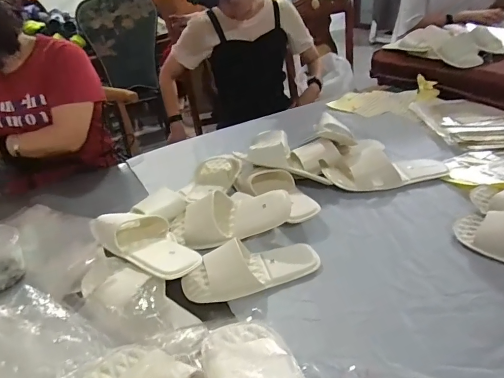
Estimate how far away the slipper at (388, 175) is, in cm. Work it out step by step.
Edge pixels: (321, 171), (442, 162)
Real size across the line of sight ~ 27.1 cm
Apparent size = sqrt((442 - 321)**2 + (171 - 162)**2) = 121 px
Focal length ~ 380 px
Depth = focal length * real size / apparent size = 380 * 27.1 / 121 = 85.1 cm
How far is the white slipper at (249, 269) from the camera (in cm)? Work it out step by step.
Edge pixels: (181, 287), (309, 245)
Real size across the line of sight ~ 22.8 cm
Apparent size = sqrt((309 - 181)**2 + (287 - 245)**2) = 135 px
Depth = focal length * real size / apparent size = 380 * 22.8 / 135 = 64.2 cm
